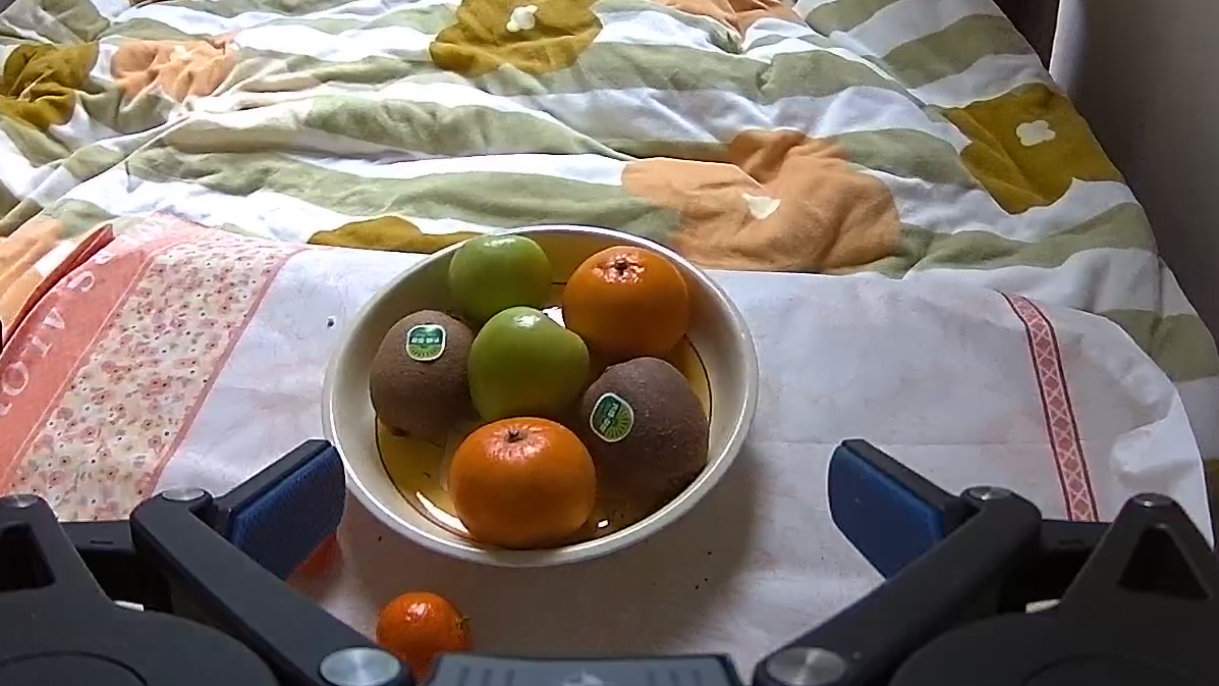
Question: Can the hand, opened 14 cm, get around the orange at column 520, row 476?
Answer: Yep.

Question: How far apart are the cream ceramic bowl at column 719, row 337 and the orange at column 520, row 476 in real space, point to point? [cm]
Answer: 13.1 cm.

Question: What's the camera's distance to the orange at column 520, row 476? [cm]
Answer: 28.3 cm.

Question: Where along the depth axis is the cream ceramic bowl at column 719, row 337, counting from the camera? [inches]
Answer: 14.4 in.

